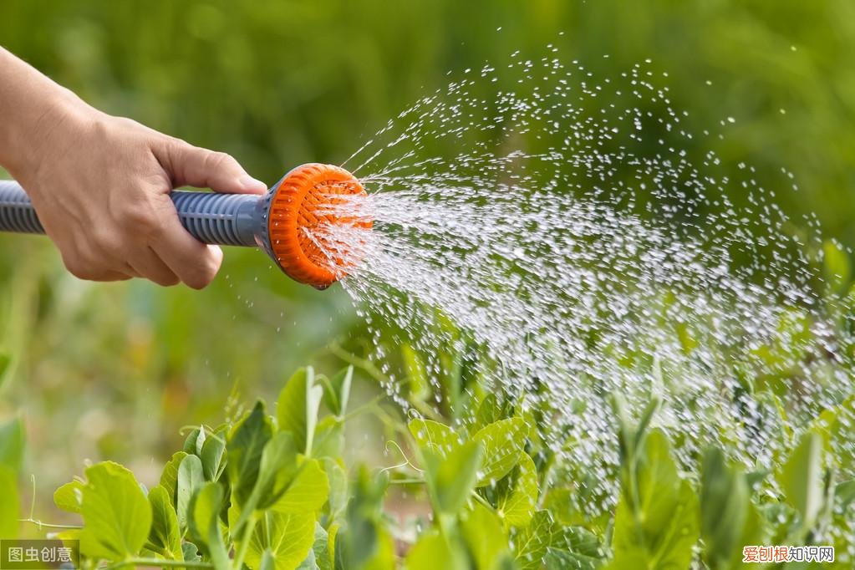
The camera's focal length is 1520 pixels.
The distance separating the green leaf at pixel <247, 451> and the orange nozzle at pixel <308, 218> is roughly 30.0 cm.
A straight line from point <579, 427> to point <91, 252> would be 41.0 cm long.
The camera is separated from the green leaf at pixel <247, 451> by 63.4 cm.
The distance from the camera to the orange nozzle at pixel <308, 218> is 91.4 cm.
